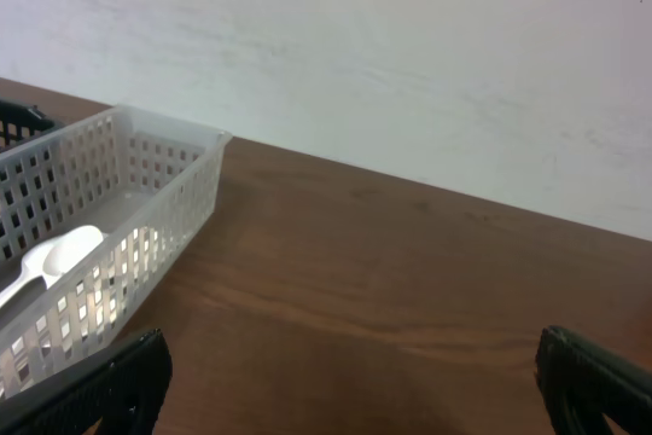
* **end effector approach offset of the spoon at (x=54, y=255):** 19 cm
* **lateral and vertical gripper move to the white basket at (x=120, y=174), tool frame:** 24 cm to the left, 6 cm down
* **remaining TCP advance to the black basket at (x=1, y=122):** 27 cm
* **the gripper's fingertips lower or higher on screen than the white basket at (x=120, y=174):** lower
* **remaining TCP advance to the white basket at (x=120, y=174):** 32 cm
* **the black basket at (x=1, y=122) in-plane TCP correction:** 31 cm to the left, 0 cm up
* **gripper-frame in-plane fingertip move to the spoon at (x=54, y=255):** 23 cm to the left, 9 cm down
